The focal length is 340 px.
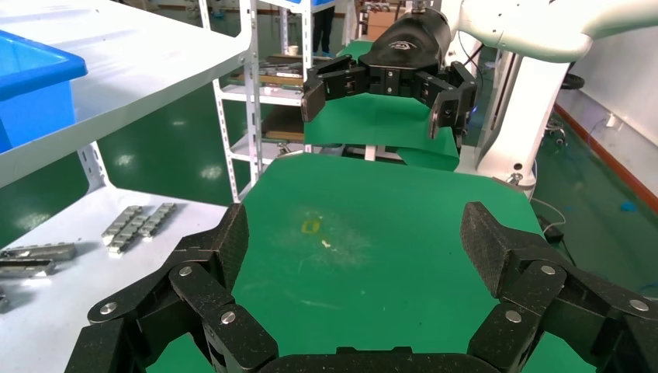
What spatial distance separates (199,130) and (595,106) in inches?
143.42

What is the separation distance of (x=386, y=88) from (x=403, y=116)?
113.1 cm

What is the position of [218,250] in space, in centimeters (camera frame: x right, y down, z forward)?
(-3.9, 2.1, 11.9)

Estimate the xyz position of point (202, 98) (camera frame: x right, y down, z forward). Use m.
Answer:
(-1.320, -0.959, 3.498)

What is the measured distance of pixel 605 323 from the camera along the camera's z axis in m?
0.093

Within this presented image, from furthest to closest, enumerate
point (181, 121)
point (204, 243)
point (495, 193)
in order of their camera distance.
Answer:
point (181, 121) → point (495, 193) → point (204, 243)

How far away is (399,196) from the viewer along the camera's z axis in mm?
733

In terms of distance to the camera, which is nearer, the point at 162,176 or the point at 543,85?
the point at 543,85

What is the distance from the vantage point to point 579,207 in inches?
91.90

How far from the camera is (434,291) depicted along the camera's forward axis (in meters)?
0.520

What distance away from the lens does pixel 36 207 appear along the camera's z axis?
1.987 meters

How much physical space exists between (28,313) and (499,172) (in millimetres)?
2099

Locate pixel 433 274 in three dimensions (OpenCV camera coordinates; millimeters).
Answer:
(168, 137, 549)

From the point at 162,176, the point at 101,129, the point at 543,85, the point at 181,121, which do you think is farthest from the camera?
the point at 181,121

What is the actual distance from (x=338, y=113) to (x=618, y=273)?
1.755 m

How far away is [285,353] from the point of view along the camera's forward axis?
42.1 cm

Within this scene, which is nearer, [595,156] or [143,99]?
[143,99]

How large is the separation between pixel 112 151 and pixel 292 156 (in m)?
2.215

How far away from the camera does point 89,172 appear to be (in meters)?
0.870

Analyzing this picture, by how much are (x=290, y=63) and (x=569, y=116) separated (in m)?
3.201

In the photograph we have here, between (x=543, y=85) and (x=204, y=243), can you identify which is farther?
(x=543, y=85)

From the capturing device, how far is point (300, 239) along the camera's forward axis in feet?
1.958

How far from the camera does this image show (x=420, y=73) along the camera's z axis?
0.312 m
